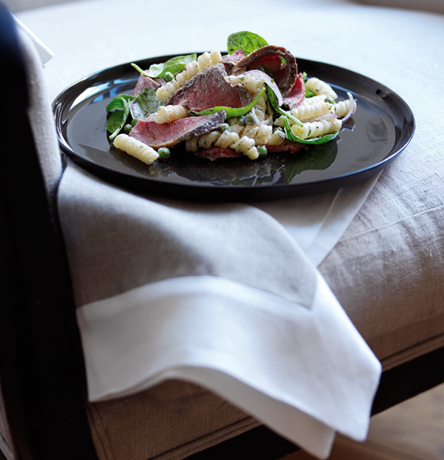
deeper object, the folded napkin at [220, 303] vs the black plate at [239, 174] = The black plate
bigger of the pasta at [228, 106] and the black plate at [239, 174] = The black plate
the pasta at [228, 106] distance from viewpoint = 52.0 cm
